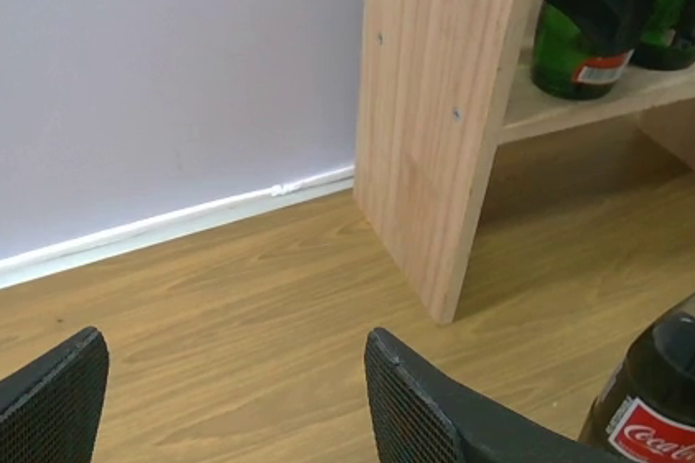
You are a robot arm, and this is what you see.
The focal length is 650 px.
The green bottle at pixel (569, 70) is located 40.5 centimeters from the end effector's fingertips.
